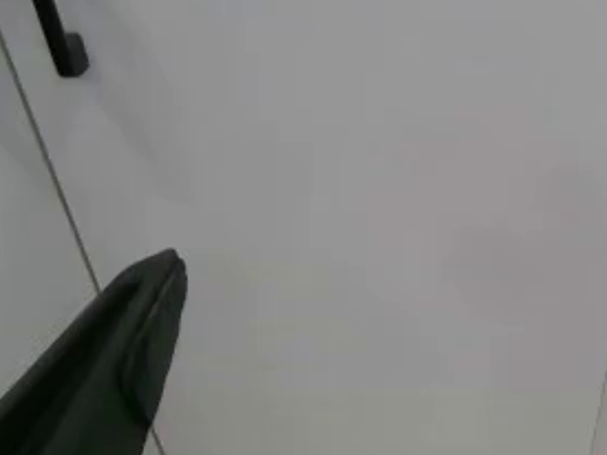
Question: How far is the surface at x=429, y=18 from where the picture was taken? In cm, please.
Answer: Roughly 42.2 centimeters.

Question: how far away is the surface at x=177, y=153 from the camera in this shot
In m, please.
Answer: The depth is 0.484 meters.

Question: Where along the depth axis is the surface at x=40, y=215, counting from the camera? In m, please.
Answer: I'd say 0.517 meters.

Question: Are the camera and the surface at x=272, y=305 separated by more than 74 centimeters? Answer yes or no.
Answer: no

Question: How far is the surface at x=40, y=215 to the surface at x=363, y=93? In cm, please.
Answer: It's about 23.3 centimeters.

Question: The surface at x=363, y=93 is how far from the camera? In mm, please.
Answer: Estimated at 450 millimeters.

